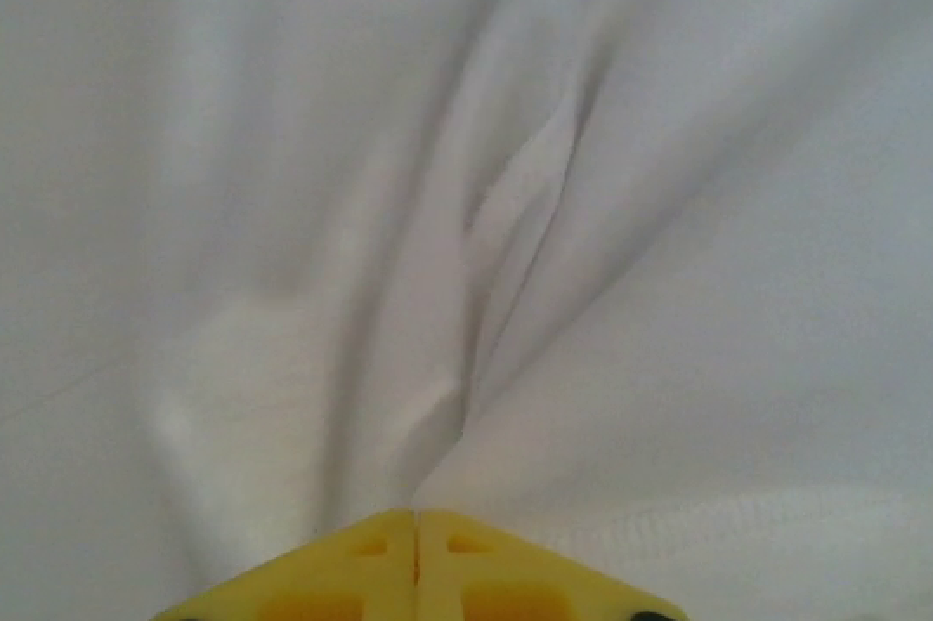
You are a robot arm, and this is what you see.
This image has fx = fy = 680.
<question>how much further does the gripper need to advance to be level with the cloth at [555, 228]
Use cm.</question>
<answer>Roughly 5.1 centimeters ahead of the tips.</answer>
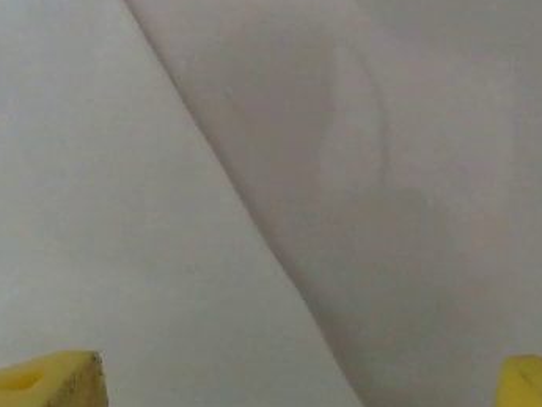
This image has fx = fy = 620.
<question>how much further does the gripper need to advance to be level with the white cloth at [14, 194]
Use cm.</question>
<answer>Roughly 3.5 centimeters ahead of the tips.</answer>
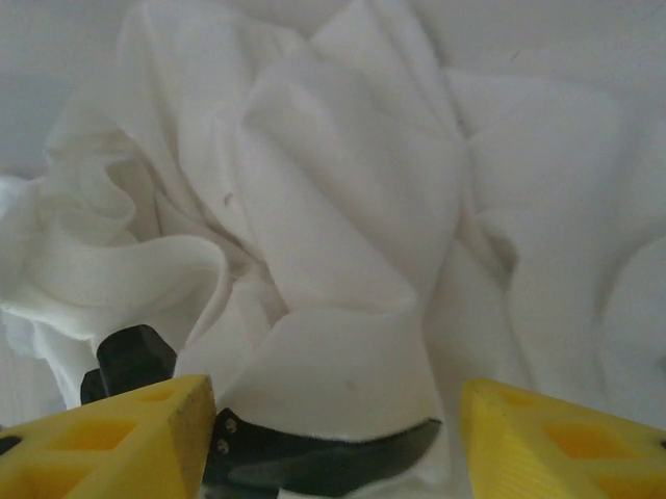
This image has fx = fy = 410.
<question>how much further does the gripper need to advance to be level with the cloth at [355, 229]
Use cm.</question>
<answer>Roughly 2.6 centimeters ahead of the tips.</answer>
